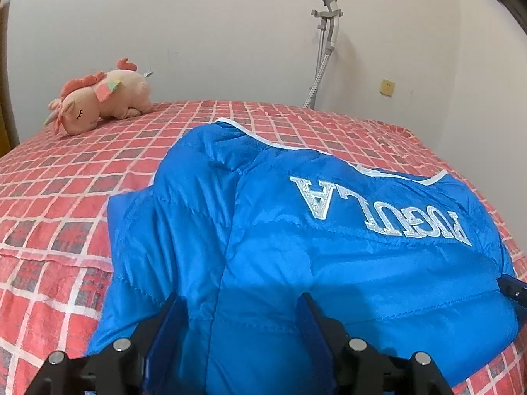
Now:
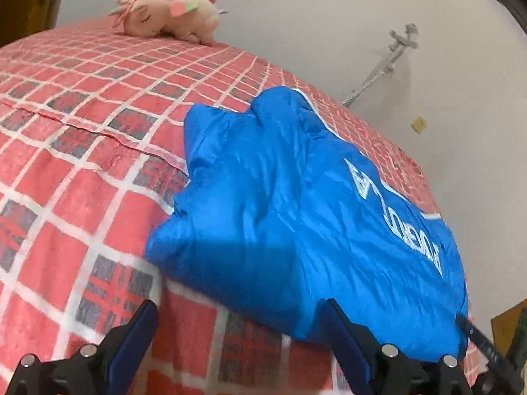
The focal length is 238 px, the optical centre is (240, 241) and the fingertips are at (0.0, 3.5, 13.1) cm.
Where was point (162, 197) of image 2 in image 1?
[101, 312]
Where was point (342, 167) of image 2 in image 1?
[286, 192]
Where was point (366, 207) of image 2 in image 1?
[329, 230]
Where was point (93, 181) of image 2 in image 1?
[44, 313]
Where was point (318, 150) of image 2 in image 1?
[250, 187]
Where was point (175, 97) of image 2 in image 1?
[110, 190]
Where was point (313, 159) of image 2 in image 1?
[242, 204]
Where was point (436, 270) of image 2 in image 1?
[461, 245]
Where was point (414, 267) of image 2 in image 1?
[429, 266]
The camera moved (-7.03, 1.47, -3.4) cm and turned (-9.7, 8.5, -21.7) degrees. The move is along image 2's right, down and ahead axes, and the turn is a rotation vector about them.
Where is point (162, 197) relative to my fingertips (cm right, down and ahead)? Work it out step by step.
Same point in image 1: (101, 312)
Lens distortion: too large to triangulate
Depth by eye ~ 16.4 cm
Right of the camera ~ -5.6 cm
Down from the camera ~ -3.2 cm
From the fingertips = (right, down, depth) - fingertips = (-5.6, -3.2, 16.4) - (0.0, 3.5, 13.1) = (-5.6, -6.7, 3.3) cm
Between the fingers? no
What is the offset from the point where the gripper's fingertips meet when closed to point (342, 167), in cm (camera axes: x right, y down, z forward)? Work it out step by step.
Same point in image 1: (286, 192)
Lens distortion: too large to triangulate
Depth by eye ~ 19.7 cm
Right of the camera ~ 9.4 cm
Down from the camera ~ -6.9 cm
From the fingertips = (right, down, depth) - fingertips = (9.4, -6.9, 19.7) - (0.0, 3.5, 13.1) = (9.4, -10.4, 6.6) cm
Between the fingers? no
